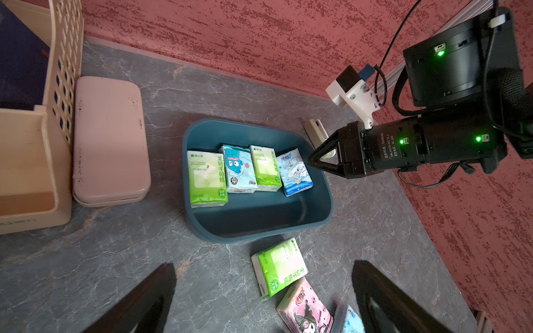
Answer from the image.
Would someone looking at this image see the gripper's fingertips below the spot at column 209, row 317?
No.

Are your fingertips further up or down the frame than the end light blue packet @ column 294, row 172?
Down.

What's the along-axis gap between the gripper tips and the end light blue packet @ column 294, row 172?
246 millimetres.

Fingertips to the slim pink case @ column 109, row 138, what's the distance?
241 millimetres.

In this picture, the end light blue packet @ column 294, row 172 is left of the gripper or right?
Right.

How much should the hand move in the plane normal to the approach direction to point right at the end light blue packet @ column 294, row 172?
56 millimetres to the right / 82 millimetres down.

